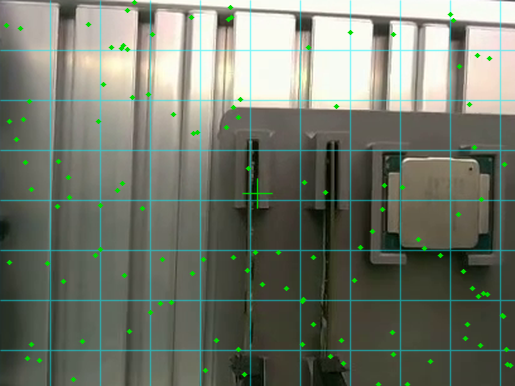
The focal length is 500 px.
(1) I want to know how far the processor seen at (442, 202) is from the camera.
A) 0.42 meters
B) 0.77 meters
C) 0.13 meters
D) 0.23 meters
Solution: D
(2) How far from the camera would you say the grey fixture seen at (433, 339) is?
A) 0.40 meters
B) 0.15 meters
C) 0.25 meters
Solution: C
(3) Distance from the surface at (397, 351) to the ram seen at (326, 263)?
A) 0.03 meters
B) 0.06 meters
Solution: B
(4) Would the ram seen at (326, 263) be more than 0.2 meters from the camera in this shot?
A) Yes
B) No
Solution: A
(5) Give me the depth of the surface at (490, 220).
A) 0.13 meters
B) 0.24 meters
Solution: B
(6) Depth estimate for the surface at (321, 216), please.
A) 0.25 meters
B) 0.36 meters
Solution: A
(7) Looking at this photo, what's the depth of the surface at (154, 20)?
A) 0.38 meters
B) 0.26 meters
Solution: B
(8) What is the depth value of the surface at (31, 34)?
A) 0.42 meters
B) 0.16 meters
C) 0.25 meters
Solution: C
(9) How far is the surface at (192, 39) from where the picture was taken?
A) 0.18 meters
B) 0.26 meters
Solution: B
